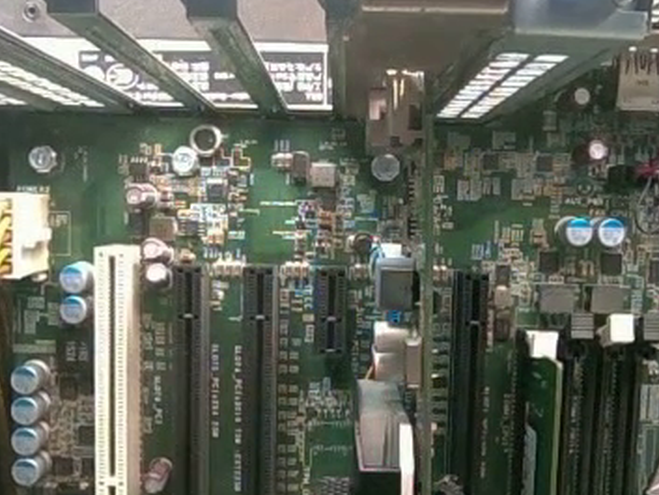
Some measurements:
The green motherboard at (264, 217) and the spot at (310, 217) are 0.014 metres apart.
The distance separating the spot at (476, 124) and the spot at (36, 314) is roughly 0.141 metres.
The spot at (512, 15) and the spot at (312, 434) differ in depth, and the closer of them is the spot at (512, 15).
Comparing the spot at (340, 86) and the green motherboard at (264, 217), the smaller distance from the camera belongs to the spot at (340, 86).
